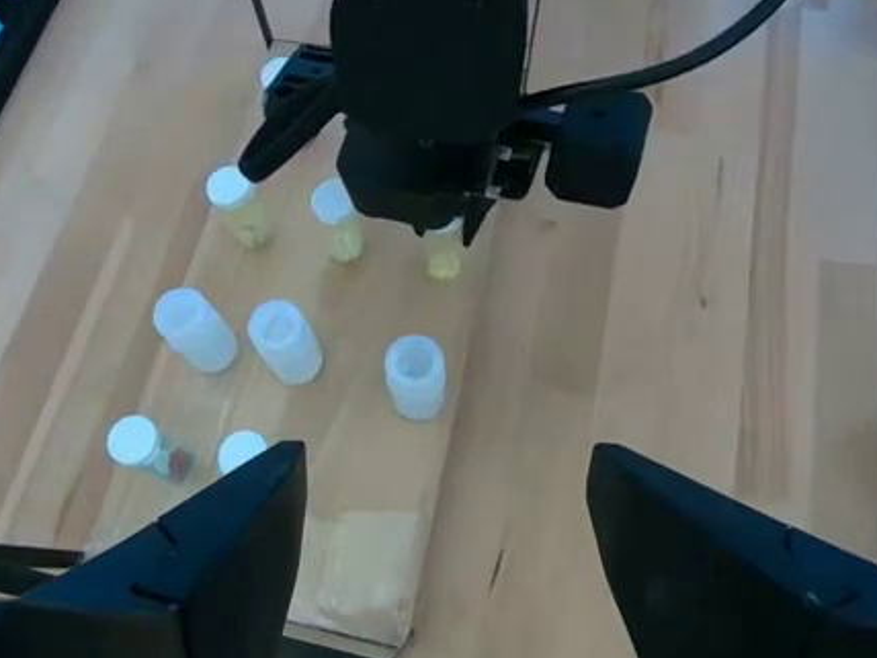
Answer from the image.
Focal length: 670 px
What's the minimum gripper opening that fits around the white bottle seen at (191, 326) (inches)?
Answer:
1.3 in
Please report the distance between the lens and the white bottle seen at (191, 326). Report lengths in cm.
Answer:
37.2 cm
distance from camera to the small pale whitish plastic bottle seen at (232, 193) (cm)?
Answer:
39.6 cm
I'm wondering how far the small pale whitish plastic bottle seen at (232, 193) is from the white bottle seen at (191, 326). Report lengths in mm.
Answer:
87 mm
